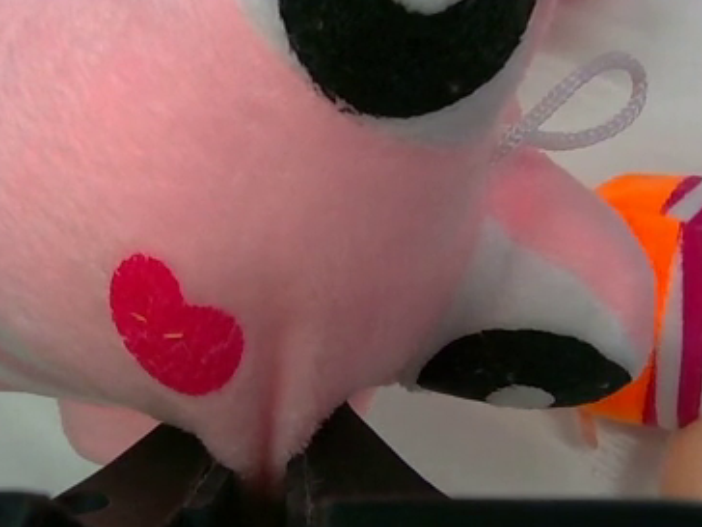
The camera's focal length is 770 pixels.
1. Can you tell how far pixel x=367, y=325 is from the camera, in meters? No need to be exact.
The camera is 0.09 meters from pixel x=367, y=325.
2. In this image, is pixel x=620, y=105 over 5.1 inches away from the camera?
yes
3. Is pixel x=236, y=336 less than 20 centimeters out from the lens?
yes
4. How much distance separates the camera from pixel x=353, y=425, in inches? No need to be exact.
4 inches, roughly.
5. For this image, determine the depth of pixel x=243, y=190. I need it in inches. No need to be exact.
Roughly 3 inches.
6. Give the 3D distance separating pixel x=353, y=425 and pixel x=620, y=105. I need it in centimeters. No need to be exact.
Estimated: 25 centimeters.
